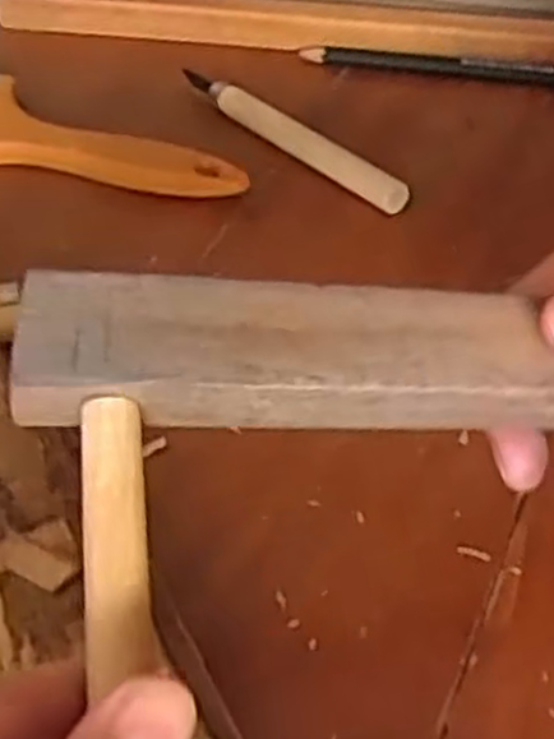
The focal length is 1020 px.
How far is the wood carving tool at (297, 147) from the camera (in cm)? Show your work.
Edge pixels: (184, 76), (407, 204)
True span across the line of sight ≈ 10.4 cm
Span in the image = sqrt((407 - 184)^2 + (204 - 76)^2) = 257 px
Depth = focal length * true span / span in the image = 1020 * 10.4 / 257 = 41.3 cm
